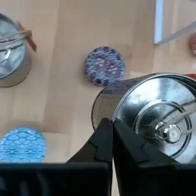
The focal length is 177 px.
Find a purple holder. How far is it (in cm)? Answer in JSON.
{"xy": [105, 66], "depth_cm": 26.7}
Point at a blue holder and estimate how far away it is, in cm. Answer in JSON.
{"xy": [21, 145], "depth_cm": 23.3}
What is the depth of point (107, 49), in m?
0.270
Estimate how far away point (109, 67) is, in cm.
26.8
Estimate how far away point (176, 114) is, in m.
0.125
